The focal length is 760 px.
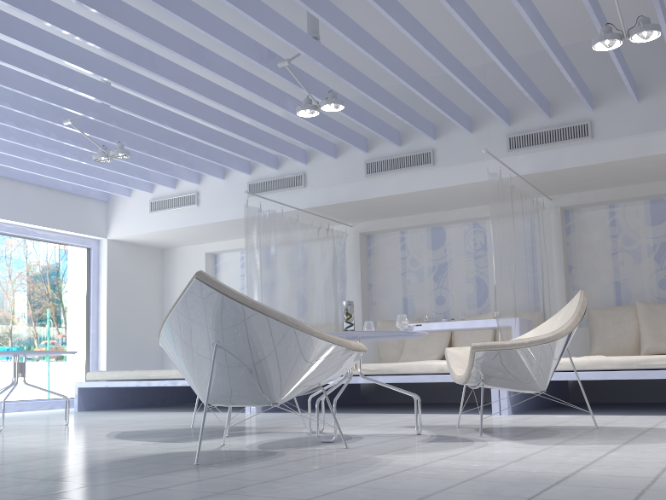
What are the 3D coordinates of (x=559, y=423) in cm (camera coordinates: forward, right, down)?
(456, 136, 104)

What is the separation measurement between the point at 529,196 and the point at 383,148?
148 cm

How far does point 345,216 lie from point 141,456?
17.1 ft

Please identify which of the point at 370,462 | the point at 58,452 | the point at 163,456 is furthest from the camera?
the point at 58,452

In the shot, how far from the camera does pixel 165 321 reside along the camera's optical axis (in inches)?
125

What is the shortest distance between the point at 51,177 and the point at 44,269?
281 cm

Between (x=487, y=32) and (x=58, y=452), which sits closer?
(x=58, y=452)

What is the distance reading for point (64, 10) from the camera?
465 cm

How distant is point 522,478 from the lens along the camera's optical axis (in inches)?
92.2

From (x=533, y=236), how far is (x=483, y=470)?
14.9 feet

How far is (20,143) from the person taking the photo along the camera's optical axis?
267 inches

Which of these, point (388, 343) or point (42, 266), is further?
point (42, 266)

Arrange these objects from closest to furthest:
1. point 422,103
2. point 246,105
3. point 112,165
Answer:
point 246,105 → point 422,103 → point 112,165

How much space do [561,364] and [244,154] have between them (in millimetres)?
3679

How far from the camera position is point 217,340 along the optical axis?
10.1ft

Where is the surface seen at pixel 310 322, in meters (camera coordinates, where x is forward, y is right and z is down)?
(7.59, -0.22, 0.73)

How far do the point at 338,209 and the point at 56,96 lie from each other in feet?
9.98

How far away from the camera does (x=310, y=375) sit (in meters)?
3.14

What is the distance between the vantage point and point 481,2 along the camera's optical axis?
581cm

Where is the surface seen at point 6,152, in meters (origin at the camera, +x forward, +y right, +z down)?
(7.06, -3.07, -0.92)

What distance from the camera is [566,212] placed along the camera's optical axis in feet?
25.1

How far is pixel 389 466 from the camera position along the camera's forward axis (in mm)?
2699

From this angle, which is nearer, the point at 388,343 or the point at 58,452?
the point at 58,452
